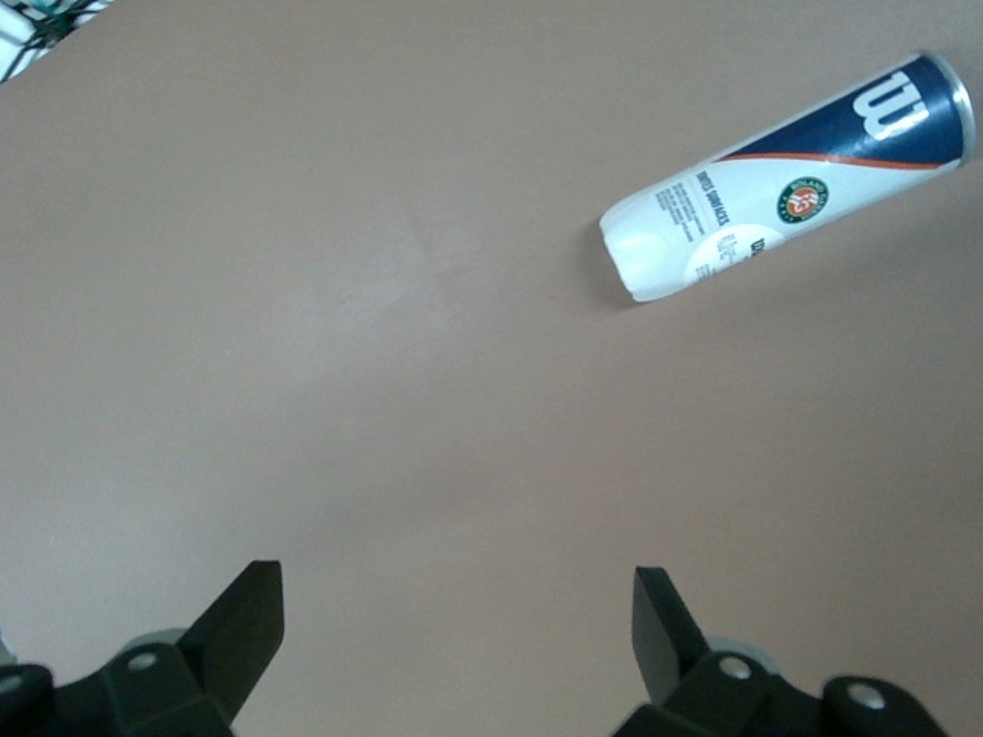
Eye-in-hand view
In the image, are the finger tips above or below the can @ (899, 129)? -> Below
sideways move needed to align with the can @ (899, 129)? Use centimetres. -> Right: 24.2 centimetres
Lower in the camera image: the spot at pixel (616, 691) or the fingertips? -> The spot at pixel (616, 691)
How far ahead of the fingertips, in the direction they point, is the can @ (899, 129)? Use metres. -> Approx. 0.193 metres
